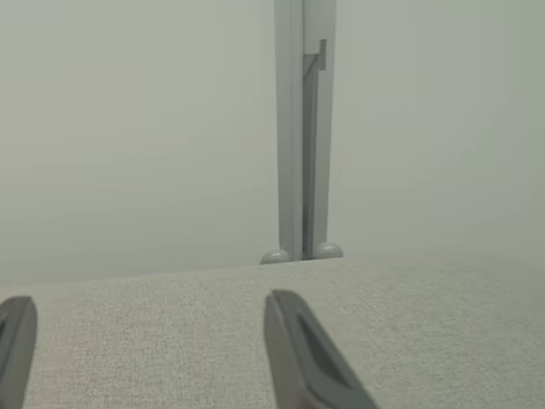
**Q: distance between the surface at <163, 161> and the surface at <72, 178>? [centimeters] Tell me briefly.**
As the crow flies, the surface at <163, 161> to the surface at <72, 178> is 12.2 cm.

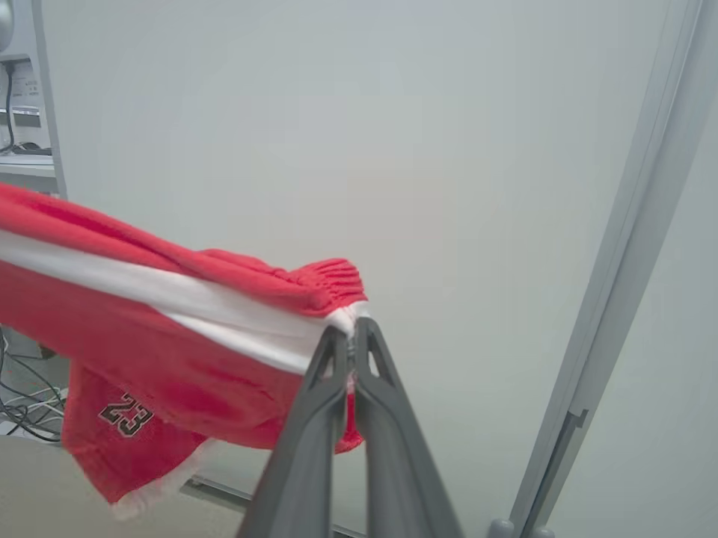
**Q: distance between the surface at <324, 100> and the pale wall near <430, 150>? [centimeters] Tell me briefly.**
As the crow flies, the surface at <324, 100> to the pale wall near <430, 150> is 14.9 cm.

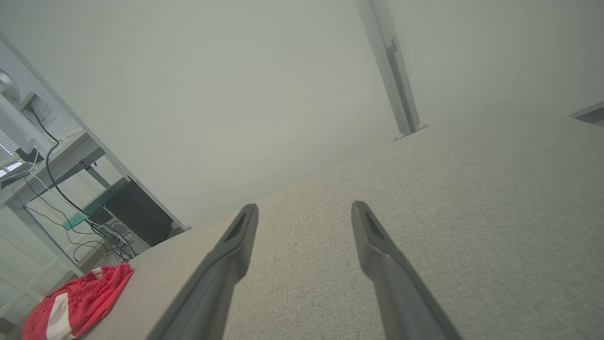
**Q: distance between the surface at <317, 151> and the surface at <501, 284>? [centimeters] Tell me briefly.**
As the crow flies, the surface at <317, 151> to the surface at <501, 284> is 66.7 cm.

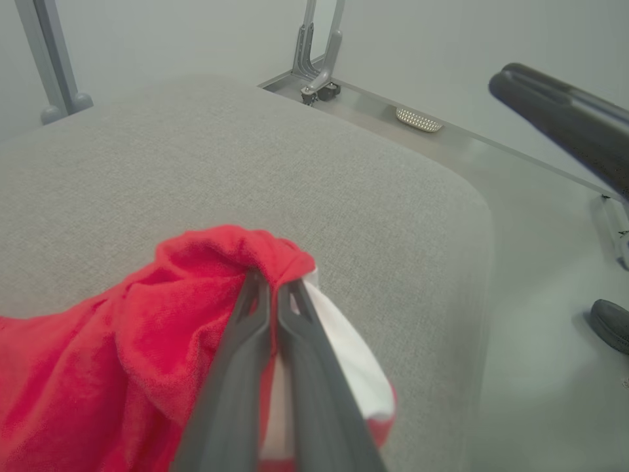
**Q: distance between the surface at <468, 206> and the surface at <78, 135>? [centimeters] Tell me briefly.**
As the crow flies, the surface at <468, 206> to the surface at <78, 135> is 43.9 cm.

